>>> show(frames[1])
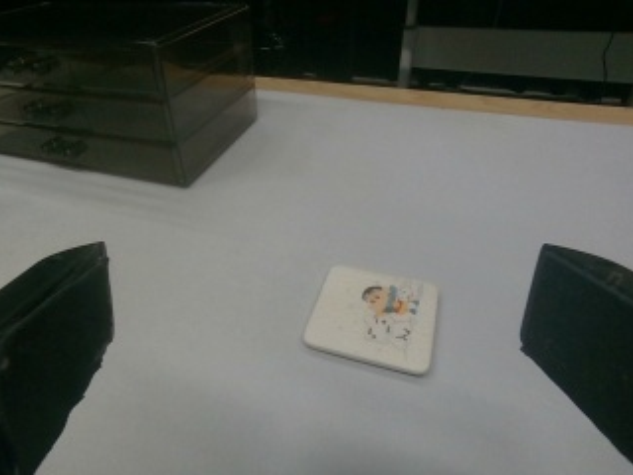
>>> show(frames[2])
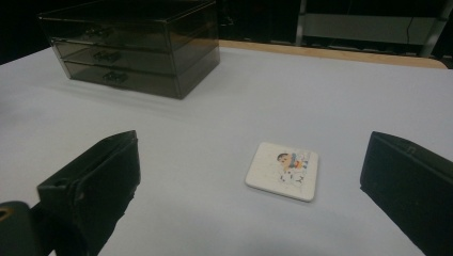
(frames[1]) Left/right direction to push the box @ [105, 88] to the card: right.
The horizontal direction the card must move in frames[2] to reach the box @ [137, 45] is left.
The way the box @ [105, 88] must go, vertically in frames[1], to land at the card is down.
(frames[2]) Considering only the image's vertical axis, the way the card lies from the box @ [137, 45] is down.
